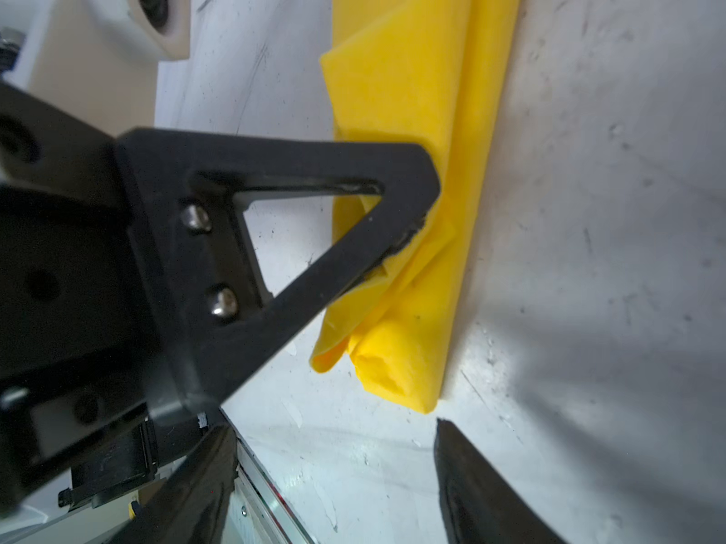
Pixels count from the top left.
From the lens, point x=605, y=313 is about 4 inches away.
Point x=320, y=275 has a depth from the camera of 3 inches.
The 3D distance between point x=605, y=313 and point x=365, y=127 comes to 3 inches.
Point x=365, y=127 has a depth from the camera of 3 inches.
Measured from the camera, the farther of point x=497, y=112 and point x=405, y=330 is point x=405, y=330.
